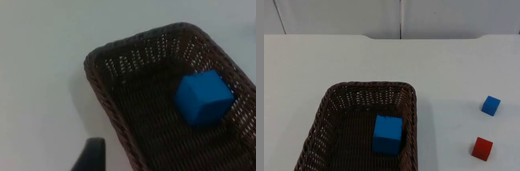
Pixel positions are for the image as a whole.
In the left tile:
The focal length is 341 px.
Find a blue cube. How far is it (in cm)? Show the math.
Pixel: (202, 98)
Edges: (188, 74), (218, 120)
Size in pixels = √((218 − 188)² + (120 − 74)²) = 55 px
Real size ≈ 7.7 cm
Depth = focal length × real size ÷ size in pixels = 341 × 7.7 ÷ 55 = 47.7 cm
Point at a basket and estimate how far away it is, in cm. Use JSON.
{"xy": [110, 111], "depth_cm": 42.8}
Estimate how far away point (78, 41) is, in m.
0.610
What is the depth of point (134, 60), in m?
0.529
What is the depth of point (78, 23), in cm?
64.4
